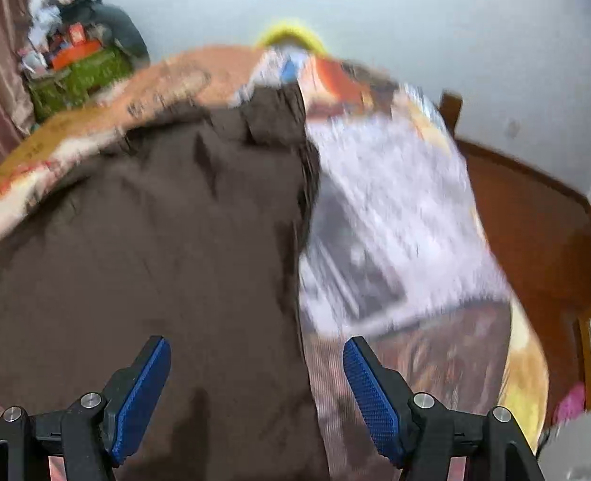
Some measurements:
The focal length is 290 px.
What's the depth to the spot at (105, 152)?
Answer: ~31.3 cm
How much depth separates the spot at (287, 332) from the spot at (438, 70)?
Answer: ~101.3 cm
whats closer to the camera the spot at (495, 296) or the spot at (170, 90)
Answer: the spot at (495, 296)
What is the distance between the camera and the spot at (229, 375)?
Answer: ~15.4 cm
Tell me how far into the scene the spot at (333, 56) sits, measured from the camera.
Answer: ~128.8 cm
